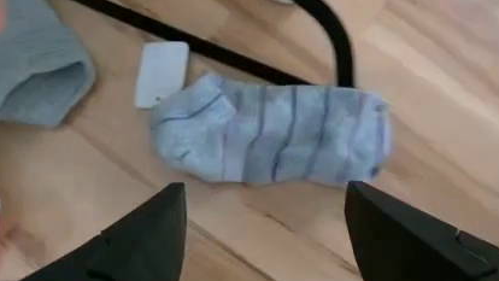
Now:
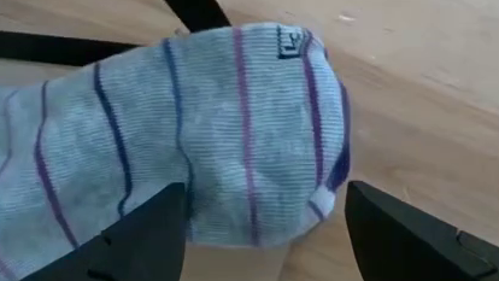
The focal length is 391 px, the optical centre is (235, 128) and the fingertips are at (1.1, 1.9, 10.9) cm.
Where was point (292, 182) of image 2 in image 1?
[364, 159]
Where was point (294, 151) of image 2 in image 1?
[369, 147]
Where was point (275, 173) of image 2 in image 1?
[359, 154]
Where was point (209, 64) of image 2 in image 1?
[345, 102]
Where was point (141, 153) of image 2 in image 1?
[301, 130]
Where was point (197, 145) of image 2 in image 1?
[330, 133]
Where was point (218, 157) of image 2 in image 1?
[339, 140]
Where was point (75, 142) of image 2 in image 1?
[276, 117]
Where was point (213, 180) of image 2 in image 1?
[333, 149]
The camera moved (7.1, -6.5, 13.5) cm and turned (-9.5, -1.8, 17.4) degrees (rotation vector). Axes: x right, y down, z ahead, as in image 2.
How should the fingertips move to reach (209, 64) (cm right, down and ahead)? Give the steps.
In image 1: (345, 102)
Lens distortion: small
With the camera's turn undone = (345, 102) rotated by (9.5, 1.8, -17.4) degrees = (339, 1)
Parallax in x = 339 - 209 = 130 px
Pixels from centre = 339 - 235 = 104 px
Depth = (focal length * move right - pixels from centre * move ahead) / parallax = (391 * 7.1 - 104 * 13.5) / 130 = (2776.1 - 1404) / 130 = 1372.1 / 130 = 10.6 cm
Right of the camera = (x - centre x) * depth / focal length = (209 - 235) * 10.6 / 391 = -0.7 cm
Down from the camera = (y - centre y) * depth / focal length = (64 - 128) * 10.6 / 391 = -1.7 cm
Offset = (right, down, depth) - fingertips = (-0.7, -1.7, 10.6) - (1.1, 1.9, 10.9) = (-1.8, -3.6, -0.3) cm
If I closed now, would that point be between the fingertips? no
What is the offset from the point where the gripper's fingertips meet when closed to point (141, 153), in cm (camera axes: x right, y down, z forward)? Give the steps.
In image 1: (301, 130)
Lens distortion: small
With the camera's turn undone = (301, 130) rotated by (9.5, 1.8, -17.4) degrees = (302, 43)
Parallax in x = 302 - 141 = 161 px
Pixels from centre = 302 - 235 = 67 px
Depth = (focal length * move right - pixels from centre * move ahead) / parallax = (391 * 7.1 - 67 * 13.5) / 161 = (2776.1 - 904.5) / 161 = 1871.6 / 161 = 11.6 cm
Right of the camera = (x - centre x) * depth / focal length = (141 - 235) * 11.6 / 391 = -2.8 cm
Down from the camera = (y - centre y) * depth / focal length = (153 - 128) * 11.6 / 391 = 0.7 cm
Offset = (right, down, depth) - fingertips = (-2.8, 0.7, 11.6) - (1.1, 1.9, 10.9) = (-3.9, -1.2, 0.7) cm
If I closed now, would that point be between the fingertips? maybe
